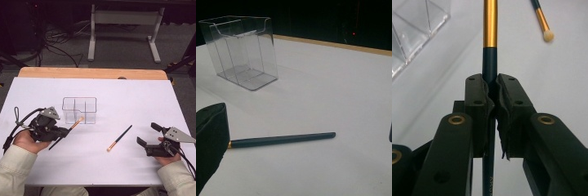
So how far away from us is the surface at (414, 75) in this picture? Approximately 20.6cm
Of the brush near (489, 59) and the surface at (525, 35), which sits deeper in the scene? The surface at (525, 35)
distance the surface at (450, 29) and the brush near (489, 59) Approximately 15.1cm
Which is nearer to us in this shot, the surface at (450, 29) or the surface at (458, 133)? The surface at (458, 133)
